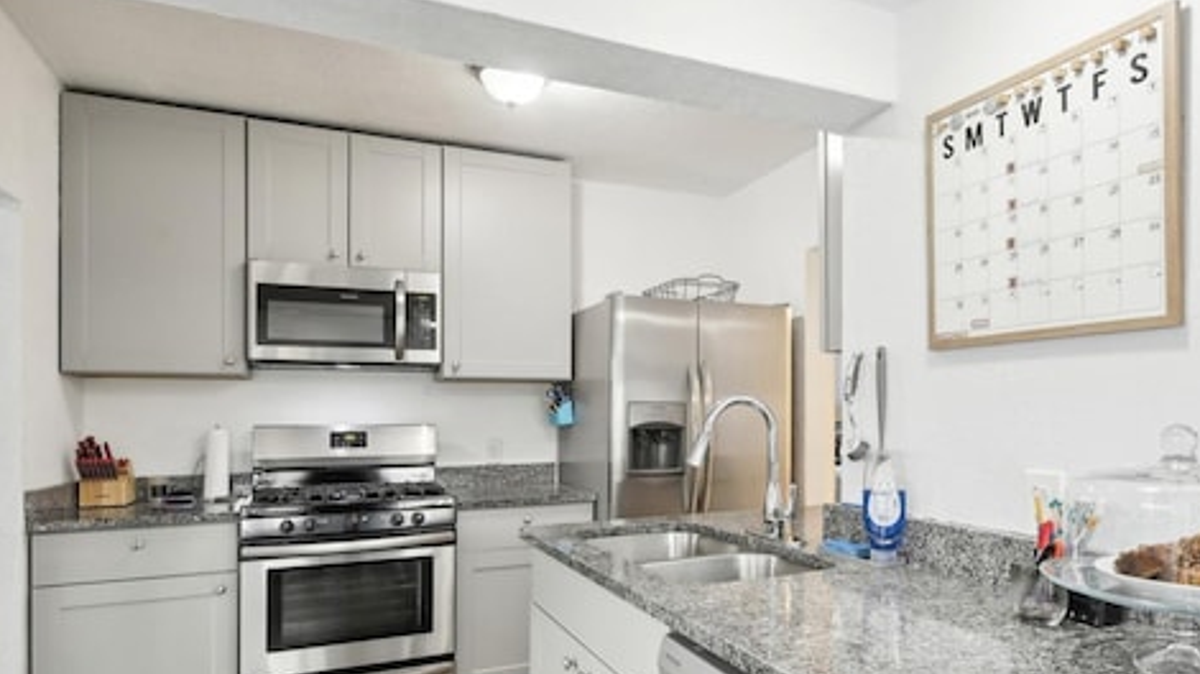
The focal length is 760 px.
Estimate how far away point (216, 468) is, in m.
3.069
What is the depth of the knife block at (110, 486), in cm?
285.2
